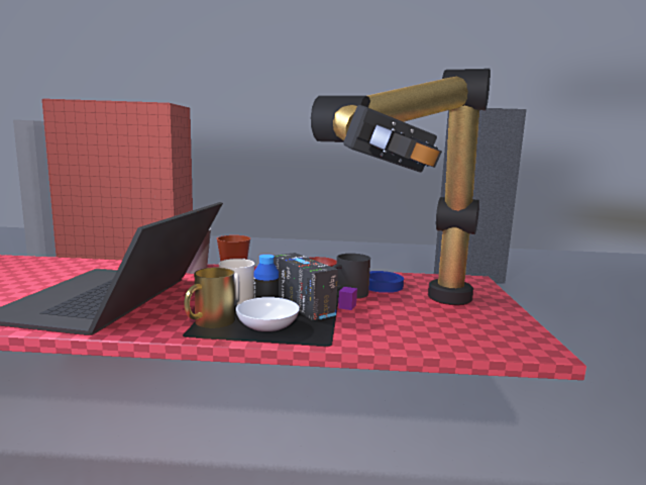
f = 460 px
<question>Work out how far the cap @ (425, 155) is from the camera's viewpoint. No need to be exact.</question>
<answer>About 58 cm.</answer>
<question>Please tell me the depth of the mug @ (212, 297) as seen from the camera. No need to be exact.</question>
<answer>I'd estimate 85 cm.</answer>
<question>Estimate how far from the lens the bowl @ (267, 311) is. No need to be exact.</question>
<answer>It's roughly 92 cm from the lens.</answer>
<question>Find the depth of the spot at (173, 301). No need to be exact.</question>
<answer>Close to 100 cm.</answer>
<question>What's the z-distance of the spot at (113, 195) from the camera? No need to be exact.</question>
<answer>I'd say 229 cm.</answer>
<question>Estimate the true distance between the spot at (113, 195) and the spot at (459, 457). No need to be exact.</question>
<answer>My estimate is 196 cm.</answer>
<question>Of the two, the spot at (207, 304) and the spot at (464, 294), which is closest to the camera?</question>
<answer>Looks like the spot at (207, 304).</answer>
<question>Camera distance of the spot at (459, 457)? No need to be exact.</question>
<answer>I'd estimate 174 cm.</answer>
